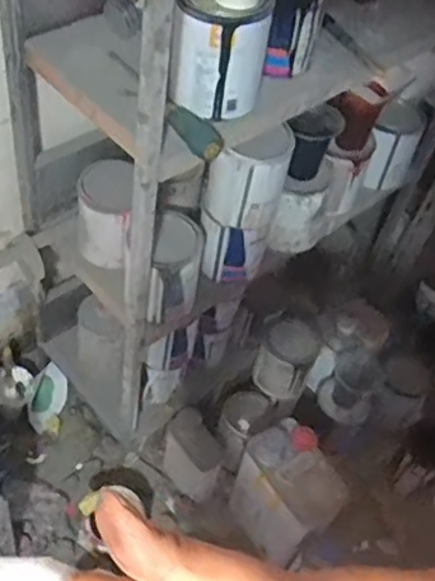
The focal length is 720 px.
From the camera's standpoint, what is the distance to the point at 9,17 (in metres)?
0.878

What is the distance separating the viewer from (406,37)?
124.1cm

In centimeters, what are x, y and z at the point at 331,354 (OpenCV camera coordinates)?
(24.0, 13.5, 153.2)

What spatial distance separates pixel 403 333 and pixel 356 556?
1.656ft

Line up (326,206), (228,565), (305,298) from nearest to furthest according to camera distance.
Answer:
(228,565), (326,206), (305,298)

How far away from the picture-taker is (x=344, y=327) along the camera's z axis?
5.011 feet

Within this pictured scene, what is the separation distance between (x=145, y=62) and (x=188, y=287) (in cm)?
44.6

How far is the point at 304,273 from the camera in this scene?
60.48 inches

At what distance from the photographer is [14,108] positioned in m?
0.988

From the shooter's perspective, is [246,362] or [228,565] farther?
[246,362]

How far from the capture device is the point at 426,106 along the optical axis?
1.334 m

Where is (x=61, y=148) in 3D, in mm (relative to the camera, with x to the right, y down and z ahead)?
(-243, -222, 1108)

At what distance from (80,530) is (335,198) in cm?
76.6

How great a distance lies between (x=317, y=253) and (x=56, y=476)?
0.702 m

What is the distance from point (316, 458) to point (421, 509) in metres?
0.437

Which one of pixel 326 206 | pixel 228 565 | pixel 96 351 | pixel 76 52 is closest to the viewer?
pixel 228 565

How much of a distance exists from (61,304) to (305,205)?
51.6cm

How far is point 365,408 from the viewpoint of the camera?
149.2 cm

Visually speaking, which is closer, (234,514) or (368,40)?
(368,40)

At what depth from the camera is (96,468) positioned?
1.431m

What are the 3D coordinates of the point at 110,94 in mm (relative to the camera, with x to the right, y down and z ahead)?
(-136, -248, 903)

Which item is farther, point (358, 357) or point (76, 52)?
point (358, 357)

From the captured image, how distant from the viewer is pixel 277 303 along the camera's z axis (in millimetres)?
1567
